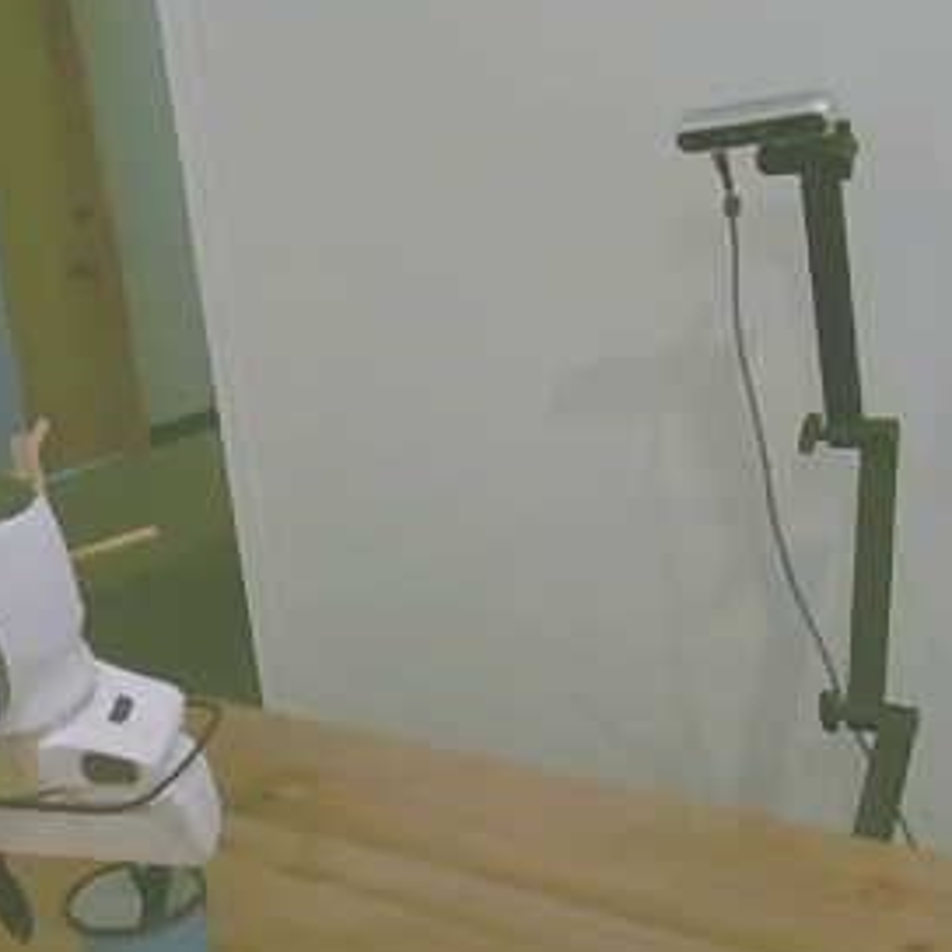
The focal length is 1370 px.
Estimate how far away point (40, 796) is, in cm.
77.7
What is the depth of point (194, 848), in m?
0.798
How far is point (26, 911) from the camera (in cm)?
88.1
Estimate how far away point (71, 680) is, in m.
0.744
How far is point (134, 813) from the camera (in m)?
0.792
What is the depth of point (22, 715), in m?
0.731
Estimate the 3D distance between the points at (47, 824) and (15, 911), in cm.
9.9
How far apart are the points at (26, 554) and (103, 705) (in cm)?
11.9
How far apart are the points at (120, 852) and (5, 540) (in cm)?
22.9
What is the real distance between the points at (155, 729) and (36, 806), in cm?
9.9
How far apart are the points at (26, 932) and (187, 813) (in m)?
0.184
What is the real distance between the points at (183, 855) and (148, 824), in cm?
3.0
